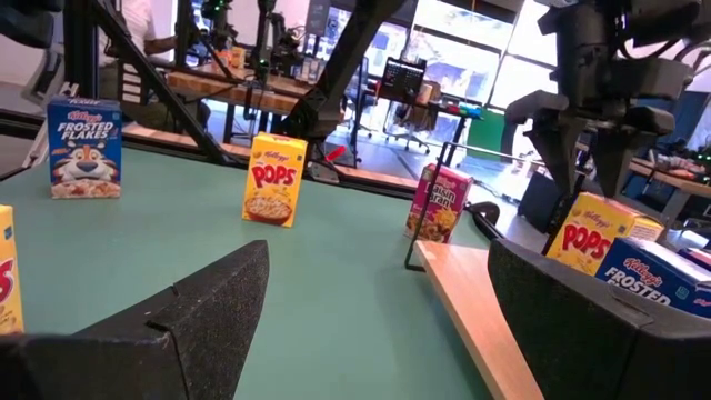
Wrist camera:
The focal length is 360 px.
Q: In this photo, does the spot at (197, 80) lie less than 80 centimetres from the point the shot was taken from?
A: nope
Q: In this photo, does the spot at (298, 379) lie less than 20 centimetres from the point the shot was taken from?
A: nope
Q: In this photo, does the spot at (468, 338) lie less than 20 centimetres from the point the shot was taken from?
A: nope
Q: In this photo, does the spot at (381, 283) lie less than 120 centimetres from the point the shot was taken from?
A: yep
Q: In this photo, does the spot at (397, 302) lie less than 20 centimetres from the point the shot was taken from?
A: nope
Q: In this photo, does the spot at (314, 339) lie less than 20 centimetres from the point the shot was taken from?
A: nope
